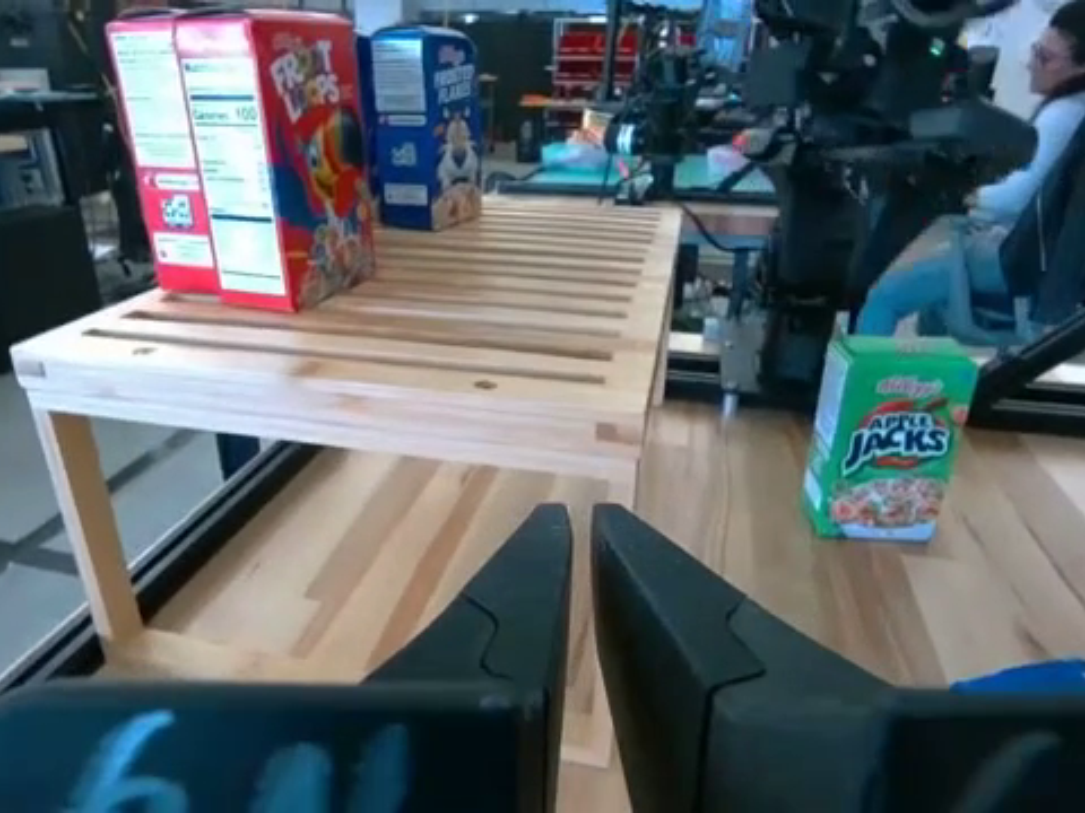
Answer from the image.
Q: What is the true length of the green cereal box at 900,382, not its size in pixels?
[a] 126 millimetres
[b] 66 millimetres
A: [a] 126 millimetres
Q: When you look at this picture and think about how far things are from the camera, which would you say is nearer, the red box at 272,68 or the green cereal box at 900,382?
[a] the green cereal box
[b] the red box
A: [b] the red box
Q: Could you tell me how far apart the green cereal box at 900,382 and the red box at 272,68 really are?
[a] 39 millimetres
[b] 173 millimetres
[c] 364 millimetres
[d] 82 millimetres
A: [c] 364 millimetres
